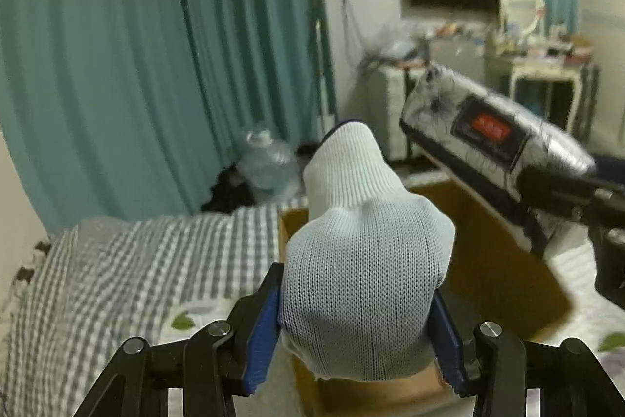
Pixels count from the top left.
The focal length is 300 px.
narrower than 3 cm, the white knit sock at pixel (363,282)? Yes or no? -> no
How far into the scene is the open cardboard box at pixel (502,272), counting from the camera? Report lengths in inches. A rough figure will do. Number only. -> 11
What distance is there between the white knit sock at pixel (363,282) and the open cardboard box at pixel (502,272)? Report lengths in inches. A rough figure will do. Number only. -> 10
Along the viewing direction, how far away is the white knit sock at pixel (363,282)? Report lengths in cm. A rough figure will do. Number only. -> 9
